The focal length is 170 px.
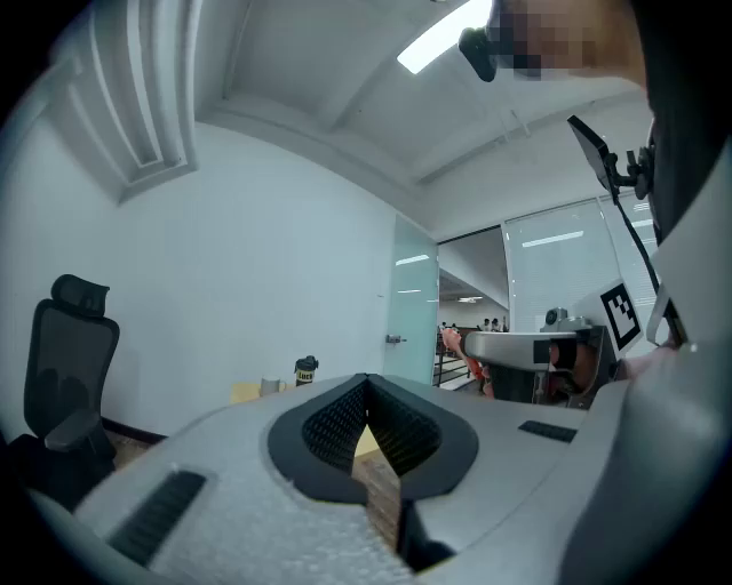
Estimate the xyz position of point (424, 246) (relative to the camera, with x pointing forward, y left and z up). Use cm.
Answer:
(207.1, -73.4, 56.1)

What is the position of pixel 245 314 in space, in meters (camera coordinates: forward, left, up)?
(1.004, 0.803, -0.160)

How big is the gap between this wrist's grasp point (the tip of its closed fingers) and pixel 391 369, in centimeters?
164.1

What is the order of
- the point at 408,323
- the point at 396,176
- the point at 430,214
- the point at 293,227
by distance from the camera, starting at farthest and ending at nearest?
the point at 430,214, the point at 396,176, the point at 408,323, the point at 293,227

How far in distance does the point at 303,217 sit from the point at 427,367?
2.02 metres

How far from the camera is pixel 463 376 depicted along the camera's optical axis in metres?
3.08

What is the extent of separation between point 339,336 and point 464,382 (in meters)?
3.01

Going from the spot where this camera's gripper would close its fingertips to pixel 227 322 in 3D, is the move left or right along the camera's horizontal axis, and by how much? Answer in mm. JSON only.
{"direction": "left", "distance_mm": 908}

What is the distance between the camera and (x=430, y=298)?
2.01 meters

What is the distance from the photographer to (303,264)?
1.28 meters

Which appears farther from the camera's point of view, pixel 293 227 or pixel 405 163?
pixel 405 163

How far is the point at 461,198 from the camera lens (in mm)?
2155

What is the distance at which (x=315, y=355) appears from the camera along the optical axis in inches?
49.00

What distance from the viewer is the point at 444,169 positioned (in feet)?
7.69

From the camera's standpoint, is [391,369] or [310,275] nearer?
[310,275]

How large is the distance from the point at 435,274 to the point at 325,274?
1.43 meters

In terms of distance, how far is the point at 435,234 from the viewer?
238.3cm

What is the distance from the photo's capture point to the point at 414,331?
179.4cm

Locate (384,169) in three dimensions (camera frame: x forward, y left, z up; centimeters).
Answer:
(213.4, -25.9, 171.0)

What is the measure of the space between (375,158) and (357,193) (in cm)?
96.6

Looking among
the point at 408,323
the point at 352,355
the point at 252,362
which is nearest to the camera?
the point at 252,362

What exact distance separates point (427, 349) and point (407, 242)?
1.25m

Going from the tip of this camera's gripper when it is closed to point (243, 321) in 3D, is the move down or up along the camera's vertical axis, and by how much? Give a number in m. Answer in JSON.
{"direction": "down", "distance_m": 0.151}

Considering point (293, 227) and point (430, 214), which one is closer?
point (293, 227)

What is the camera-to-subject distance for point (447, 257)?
2793mm

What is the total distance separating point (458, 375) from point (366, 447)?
10.723 ft

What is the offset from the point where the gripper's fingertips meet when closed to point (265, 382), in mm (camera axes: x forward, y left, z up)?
(540, 454, -354)
